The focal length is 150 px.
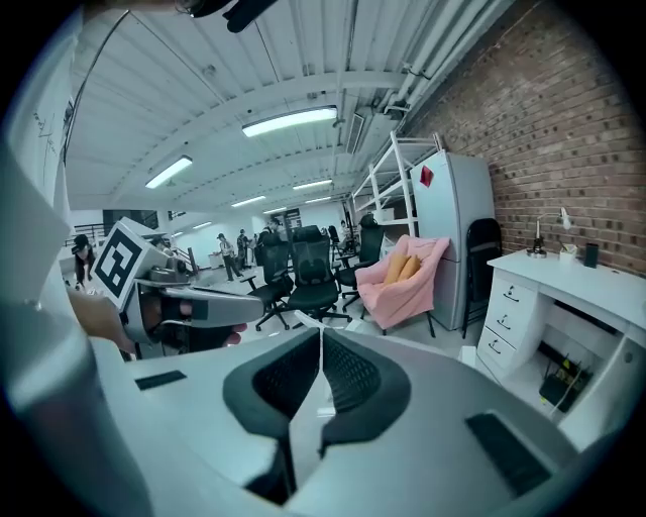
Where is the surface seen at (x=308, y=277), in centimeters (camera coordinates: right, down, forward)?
(-17.9, 28.2, 182.6)

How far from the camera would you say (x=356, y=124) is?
1.968m

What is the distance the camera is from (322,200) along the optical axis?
481.7cm

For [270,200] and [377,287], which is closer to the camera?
[377,287]

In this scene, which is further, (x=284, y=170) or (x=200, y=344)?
(x=284, y=170)

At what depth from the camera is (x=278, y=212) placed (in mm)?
4967

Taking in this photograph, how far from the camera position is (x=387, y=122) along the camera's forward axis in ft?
6.094

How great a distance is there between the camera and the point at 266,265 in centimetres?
203.5

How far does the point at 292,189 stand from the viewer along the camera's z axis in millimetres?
4808

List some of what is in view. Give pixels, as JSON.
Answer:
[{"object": "desk", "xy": [571, 293]}]

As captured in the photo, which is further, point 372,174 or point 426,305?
point 372,174

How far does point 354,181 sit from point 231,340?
5377mm

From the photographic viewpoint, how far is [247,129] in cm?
149.7

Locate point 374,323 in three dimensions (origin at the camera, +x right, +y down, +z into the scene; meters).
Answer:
(0.562, 0.758, 1.526)

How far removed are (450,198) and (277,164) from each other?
140.37 inches

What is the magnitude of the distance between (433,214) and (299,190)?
443.1 centimetres

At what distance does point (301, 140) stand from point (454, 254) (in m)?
3.228

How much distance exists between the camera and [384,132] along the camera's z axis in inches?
84.91
